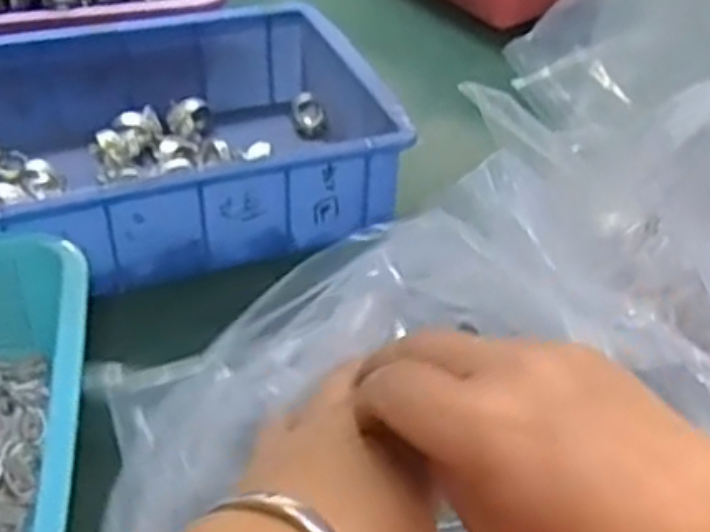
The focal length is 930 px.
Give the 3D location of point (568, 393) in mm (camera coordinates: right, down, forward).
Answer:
(63, 38, 268)

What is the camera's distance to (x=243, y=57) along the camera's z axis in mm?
754

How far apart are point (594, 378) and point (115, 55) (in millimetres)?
531

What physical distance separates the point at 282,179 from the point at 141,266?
10.3 centimetres

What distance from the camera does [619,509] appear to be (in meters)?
0.26

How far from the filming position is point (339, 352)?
0.41m

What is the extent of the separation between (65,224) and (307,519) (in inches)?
13.60

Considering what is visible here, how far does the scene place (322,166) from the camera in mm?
615

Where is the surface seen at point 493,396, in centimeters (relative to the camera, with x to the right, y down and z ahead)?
(4.1, 3.8, 26.7)

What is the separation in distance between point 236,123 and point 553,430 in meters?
0.55

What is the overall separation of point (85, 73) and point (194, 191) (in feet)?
0.58

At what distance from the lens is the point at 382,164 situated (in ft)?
2.07

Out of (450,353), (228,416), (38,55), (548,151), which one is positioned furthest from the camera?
(38,55)

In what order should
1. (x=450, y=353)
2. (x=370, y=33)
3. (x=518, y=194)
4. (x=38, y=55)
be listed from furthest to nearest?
(x=370, y=33), (x=38, y=55), (x=518, y=194), (x=450, y=353)

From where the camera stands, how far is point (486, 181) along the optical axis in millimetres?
524

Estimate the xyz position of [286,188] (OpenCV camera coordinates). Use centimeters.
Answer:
(-4.2, -4.9, 61.6)

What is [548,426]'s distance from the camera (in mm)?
260

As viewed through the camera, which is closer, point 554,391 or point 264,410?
point 554,391

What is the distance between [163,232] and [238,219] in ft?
0.15

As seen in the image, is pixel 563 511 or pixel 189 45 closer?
pixel 563 511

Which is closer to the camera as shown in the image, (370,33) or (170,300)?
(170,300)

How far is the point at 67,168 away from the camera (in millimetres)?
732

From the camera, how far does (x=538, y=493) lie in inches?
10.23
